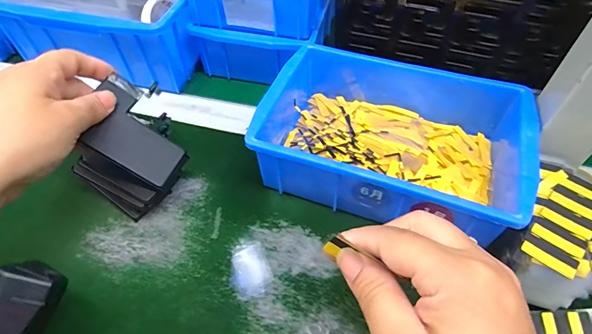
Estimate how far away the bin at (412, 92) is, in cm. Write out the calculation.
Edge pixels: (252, 116), (539, 173)
Actual span ≈ 24.3 cm
Span in pixels = √((539 - 252)² + (173 - 116)²) = 293 px
Focal length ≈ 370 px
Distance from the camera = focal length · actual span / span in pixels = 370 · 24.3 / 293 = 30.7 cm
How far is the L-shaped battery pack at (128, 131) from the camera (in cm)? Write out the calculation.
Edge pixels: (112, 74), (161, 188)
Actual span ≈ 9.5 cm
Span in pixels = √((161 - 112)² + (188 - 74)²) = 124 px
Distance from the camera = focal length · actual span / span in pixels = 370 · 9.5 / 124 = 28.3 cm
